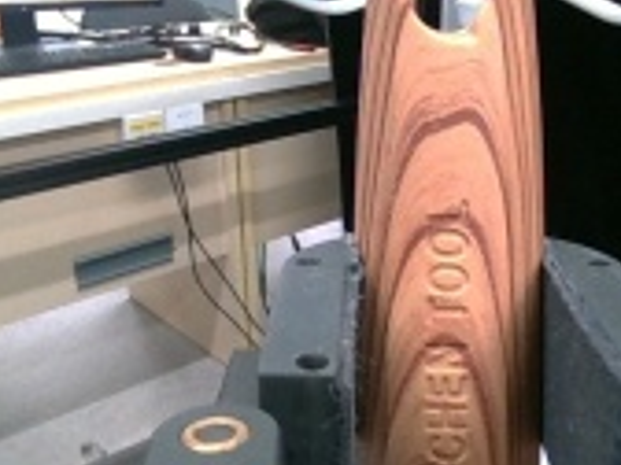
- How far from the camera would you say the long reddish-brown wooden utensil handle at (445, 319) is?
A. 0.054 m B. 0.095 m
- B
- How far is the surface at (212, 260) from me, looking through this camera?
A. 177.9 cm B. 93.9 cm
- A
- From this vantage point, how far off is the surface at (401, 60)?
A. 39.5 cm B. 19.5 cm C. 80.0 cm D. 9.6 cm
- D
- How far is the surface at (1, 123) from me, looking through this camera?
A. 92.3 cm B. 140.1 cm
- B
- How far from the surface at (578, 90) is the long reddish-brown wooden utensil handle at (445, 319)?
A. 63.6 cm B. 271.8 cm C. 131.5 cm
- C
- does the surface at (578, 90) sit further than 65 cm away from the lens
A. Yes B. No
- A
